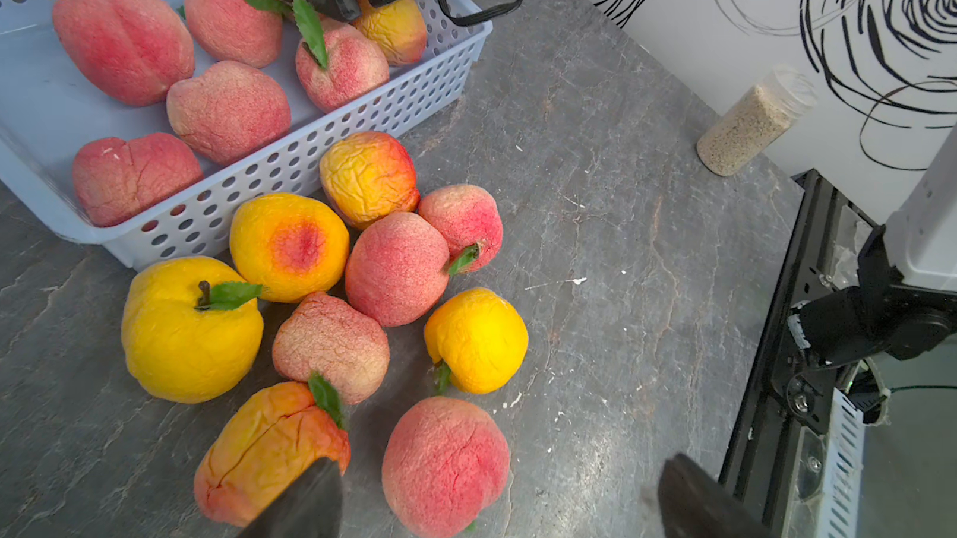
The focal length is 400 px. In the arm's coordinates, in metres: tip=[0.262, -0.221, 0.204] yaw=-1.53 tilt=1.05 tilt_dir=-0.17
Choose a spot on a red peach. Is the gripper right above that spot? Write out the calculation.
Red peach: pixel (125, 175)
Spot straight below the gripper: (410, 490)
Gap right in the image ~ -0.182 m
Gap up in the image ~ 0.149 m
Image right, in the arm's axes = (cos(yaw), sin(yaw)) = (cos(-1.53), sin(-1.53)) = (0.041, -0.999)
Image up, in the arm's axes = (-sin(yaw), cos(yaw)) = (0.999, 0.041)
Move = gap right * image right + gap up * image up = -0.182 * (0.041, -0.999) + 0.149 * (0.999, 0.041) = (0.141, 0.188) m
New position = tip + move = (0.262, -0.221) + (0.141, 0.188) = (0.403, -0.033) m
Distance to move = sqrt(0.141**2 + 0.188**2) = 0.235 m
Lined up (within 0.02 m)? 0.235 >= 0.02, so no
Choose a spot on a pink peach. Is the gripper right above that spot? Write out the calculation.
Pink peach: pixel (236, 31)
Spot straight below the gripper: (410, 490)
Gap right in the image ~ -0.169 m
Gap up in the image ~ 0.294 m
Image right, in the arm's axes = (cos(yaw), sin(yaw)) = (cos(-1.53), sin(-1.53)) = (0.041, -0.999)
Image up, in the arm's axes = (-sin(yaw), cos(yaw)) = (0.999, 0.041)
Move = gap right * image right + gap up * image up = -0.169 * (0.041, -0.999) + 0.294 * (0.999, 0.041) = (0.287, 0.181) m
New position = tip + move = (0.262, -0.221) + (0.287, 0.181) = (0.549, -0.040) m
Distance to move = sqrt(0.287**2 + 0.181**2) = 0.339 m
Lined up (within 0.02 m)? 0.339 >= 0.02, so no
